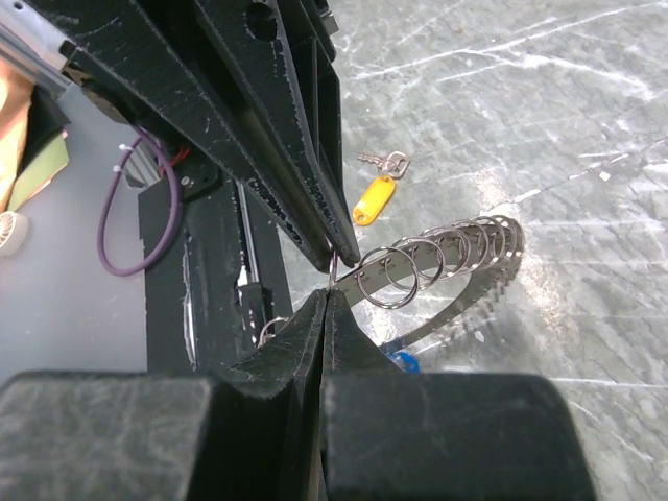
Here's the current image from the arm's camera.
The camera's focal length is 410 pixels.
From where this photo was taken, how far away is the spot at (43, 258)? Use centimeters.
51.5
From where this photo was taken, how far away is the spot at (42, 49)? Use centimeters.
34.0
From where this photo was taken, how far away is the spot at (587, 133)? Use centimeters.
30.0
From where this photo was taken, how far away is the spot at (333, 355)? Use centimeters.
8.7
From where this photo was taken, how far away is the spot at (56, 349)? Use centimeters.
44.2
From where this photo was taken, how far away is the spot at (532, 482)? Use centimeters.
2.9
